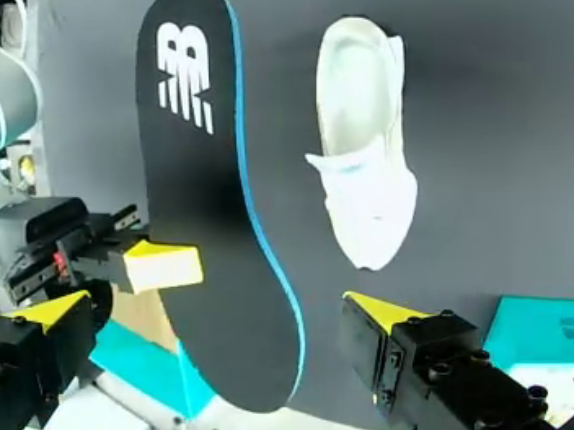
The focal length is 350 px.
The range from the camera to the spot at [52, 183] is 74 centimetres.
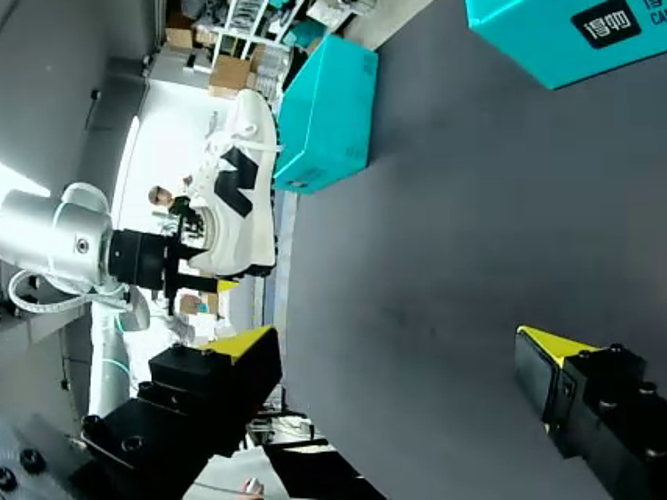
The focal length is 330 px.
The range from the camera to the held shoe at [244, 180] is 44 centimetres.
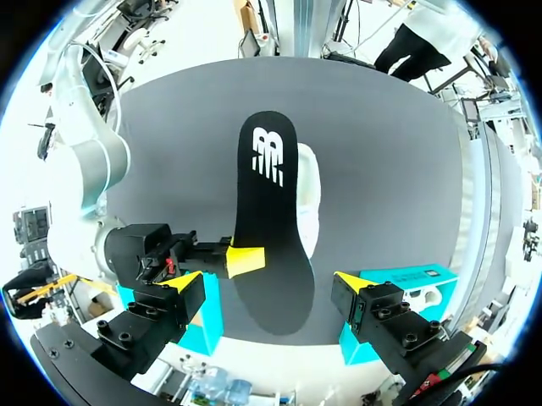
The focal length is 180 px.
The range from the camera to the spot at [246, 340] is 52 centimetres.
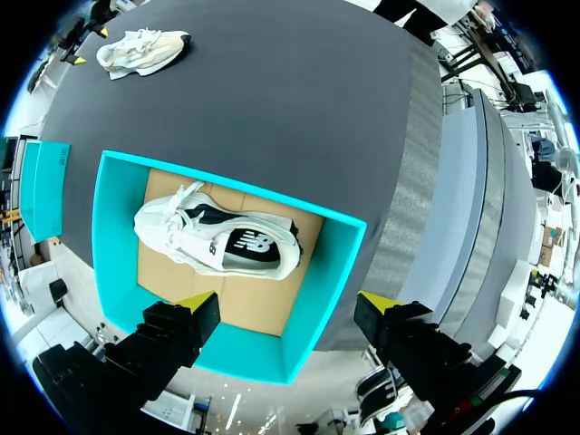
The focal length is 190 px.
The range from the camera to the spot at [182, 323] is 6 centimetres.
